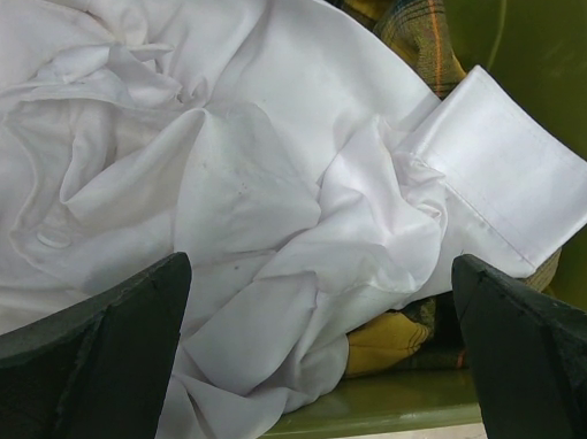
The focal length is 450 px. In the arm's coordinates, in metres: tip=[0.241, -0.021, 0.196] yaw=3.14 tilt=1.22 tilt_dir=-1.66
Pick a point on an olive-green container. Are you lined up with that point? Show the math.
Olive-green container: pixel (524, 17)
Going straight down, the gripper lands at: (310, 276)
Gap right in the picture ≈ 0.135 m
Gap up in the picture ≈ 0.168 m
Picture right, in the arm's axes = (cos(yaw), sin(yaw)) = (cos(3.14), sin(3.14)) = (-1.000, 0.002)
Picture up, in the arm's axes = (-sin(yaw), cos(yaw)) = (-0.002, -1.000)
Move = gap right × picture right + gap up × picture up = 0.135 × (-1.000, 0.002) + 0.168 × (-0.002, -1.000) = (-0.135, -0.168) m
Goal = tip + move = (0.241, -0.021) + (-0.135, -0.168) = (0.106, -0.189) m
Distance to move = √((-0.135)² + (-0.168)²) = 0.216 m
Lined up (within 0.02 m)? 0.216 ≥ 0.02, so no
